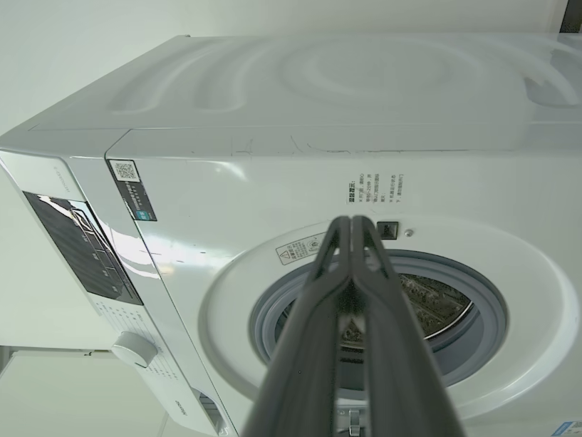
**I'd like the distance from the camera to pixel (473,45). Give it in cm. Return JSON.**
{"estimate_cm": 55.3}

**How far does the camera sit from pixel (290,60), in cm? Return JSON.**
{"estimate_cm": 51.8}

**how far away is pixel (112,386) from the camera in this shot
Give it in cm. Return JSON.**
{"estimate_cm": 131.5}

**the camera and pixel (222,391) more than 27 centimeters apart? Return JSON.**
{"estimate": true}

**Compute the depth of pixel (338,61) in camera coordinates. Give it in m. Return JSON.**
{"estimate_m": 0.501}

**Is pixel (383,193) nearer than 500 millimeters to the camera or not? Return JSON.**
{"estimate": true}

